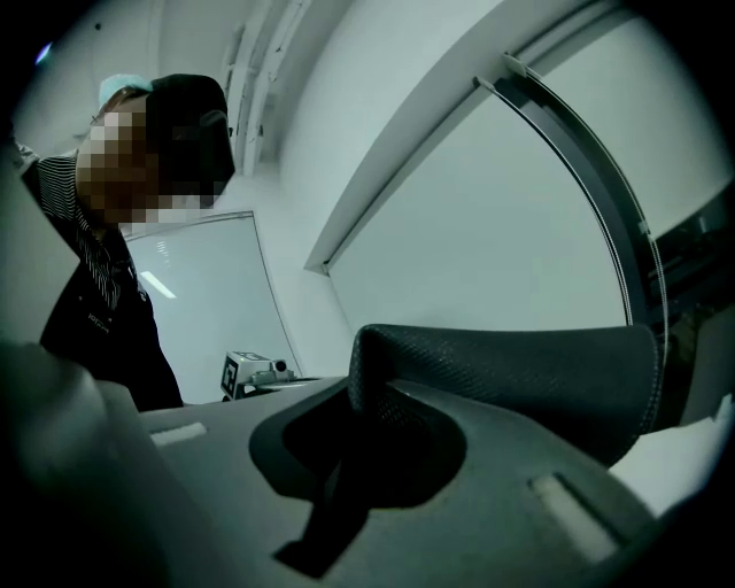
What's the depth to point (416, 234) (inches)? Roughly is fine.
24 inches
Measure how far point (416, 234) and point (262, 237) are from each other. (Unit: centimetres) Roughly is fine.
108 centimetres
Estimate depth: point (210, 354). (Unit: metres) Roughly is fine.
0.78 metres
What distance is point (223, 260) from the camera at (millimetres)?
965 millimetres
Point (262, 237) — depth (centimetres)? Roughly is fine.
112 centimetres
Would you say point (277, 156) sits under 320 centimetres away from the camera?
Yes
